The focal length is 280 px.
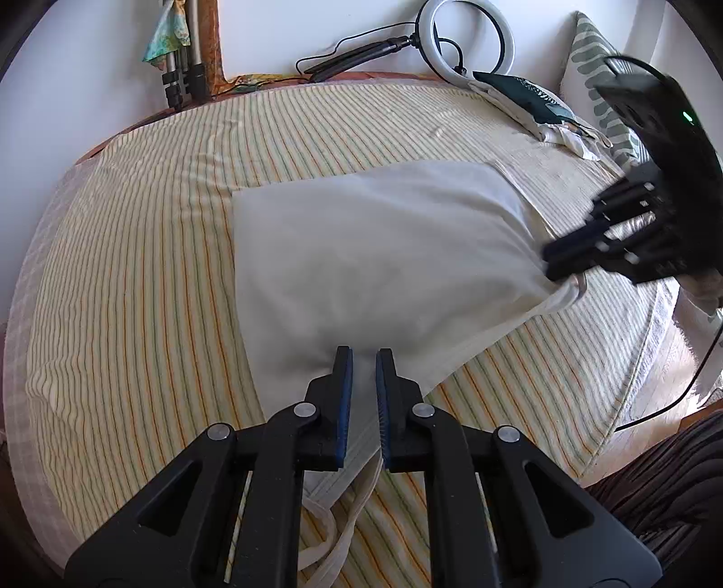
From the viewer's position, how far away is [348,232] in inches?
6.46

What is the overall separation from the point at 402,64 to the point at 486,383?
58.7cm

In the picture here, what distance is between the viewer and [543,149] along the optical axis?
0.31 meters

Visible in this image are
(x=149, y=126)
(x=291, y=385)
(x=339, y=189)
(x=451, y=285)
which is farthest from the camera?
(x=149, y=126)

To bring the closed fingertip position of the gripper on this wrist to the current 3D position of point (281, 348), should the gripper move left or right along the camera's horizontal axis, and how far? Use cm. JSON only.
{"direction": "left", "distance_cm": 3.9}

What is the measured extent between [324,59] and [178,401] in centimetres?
55.3

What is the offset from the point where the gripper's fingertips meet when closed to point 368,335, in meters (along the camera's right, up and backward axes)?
(0.003, 0.011, -0.006)

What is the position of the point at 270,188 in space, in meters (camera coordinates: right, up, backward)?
(-0.065, 0.071, -0.182)

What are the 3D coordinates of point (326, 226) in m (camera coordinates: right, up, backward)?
(-0.021, 0.038, -0.165)

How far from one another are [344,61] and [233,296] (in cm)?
44.8

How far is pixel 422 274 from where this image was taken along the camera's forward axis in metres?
0.15

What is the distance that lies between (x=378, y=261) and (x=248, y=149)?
191 mm

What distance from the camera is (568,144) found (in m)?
0.33

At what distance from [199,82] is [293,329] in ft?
1.43

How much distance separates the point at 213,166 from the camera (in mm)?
217

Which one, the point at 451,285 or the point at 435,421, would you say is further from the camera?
the point at 451,285

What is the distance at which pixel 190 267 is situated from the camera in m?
0.16

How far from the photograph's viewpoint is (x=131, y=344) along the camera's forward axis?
5.06 inches

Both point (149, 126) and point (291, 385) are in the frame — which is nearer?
point (291, 385)

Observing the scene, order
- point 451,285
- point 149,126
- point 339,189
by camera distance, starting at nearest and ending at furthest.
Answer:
1. point 451,285
2. point 339,189
3. point 149,126

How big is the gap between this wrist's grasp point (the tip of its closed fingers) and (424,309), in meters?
0.04

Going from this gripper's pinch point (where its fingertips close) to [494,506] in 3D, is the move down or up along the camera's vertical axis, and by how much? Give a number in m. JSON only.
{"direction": "down", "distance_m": 0.020}

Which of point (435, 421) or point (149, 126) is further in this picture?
point (149, 126)

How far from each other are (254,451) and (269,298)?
0.295 feet

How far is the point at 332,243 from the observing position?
15.8 centimetres

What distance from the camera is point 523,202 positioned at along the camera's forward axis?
216 mm

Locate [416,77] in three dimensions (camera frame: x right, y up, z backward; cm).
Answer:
(10.9, 42.2, -43.3)
